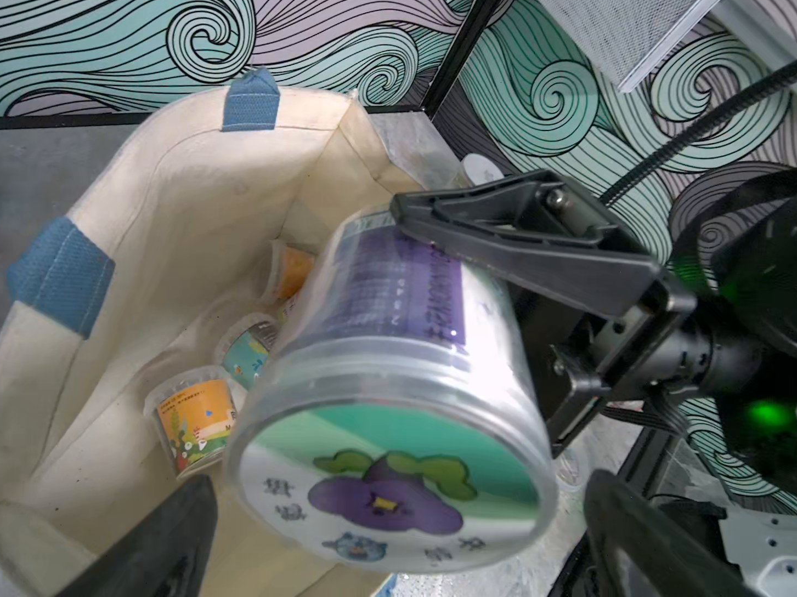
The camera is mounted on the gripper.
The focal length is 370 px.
Would shoving the open canvas bag near (154,206) rightward bring it closer to the middle of the picture? yes
If the gripper moved right, as seen from its wrist camera, would that carry it toward the small jar near (194,417)? no
Suppose the open canvas bag near (154,206) moved straight down the image without any sideways drift. Would it end up in the left half of the frame? yes
